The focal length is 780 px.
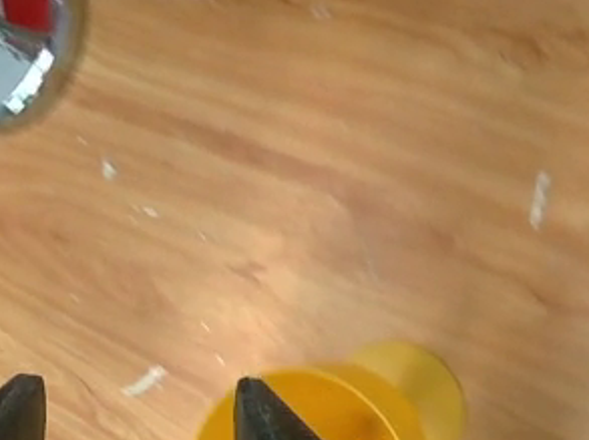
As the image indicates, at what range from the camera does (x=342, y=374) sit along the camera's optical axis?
278 mm

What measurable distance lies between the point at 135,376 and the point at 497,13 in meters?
0.291

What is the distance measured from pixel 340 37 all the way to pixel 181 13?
3.99 inches

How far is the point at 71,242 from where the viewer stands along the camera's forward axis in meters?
0.501

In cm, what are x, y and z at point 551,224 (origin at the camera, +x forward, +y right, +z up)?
(41.3, 12.6, -0.3)

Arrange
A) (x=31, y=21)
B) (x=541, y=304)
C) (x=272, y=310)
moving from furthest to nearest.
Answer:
(x=31, y=21), (x=272, y=310), (x=541, y=304)

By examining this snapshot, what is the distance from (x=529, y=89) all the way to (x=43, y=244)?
30.7 cm

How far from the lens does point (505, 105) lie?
0.423 metres

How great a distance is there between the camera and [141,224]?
48.5 cm

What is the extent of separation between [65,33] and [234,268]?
0.186 m

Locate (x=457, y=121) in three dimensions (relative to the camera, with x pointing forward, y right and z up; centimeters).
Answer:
(43.0, 8.3, 5.0)

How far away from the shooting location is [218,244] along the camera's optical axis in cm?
46.9

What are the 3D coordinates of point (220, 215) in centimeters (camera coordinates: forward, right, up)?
(46.9, -4.5, 0.2)

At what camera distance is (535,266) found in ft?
1.358

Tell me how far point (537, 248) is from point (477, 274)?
0.103ft

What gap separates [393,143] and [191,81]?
0.421 feet

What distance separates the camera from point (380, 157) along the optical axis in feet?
1.448

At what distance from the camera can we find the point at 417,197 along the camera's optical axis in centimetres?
43.4

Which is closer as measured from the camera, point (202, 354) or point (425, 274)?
point (425, 274)

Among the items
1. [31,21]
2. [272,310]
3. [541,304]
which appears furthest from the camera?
[31,21]

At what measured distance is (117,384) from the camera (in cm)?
48.5

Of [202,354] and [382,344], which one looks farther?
[202,354]

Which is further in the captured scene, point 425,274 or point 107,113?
point 107,113
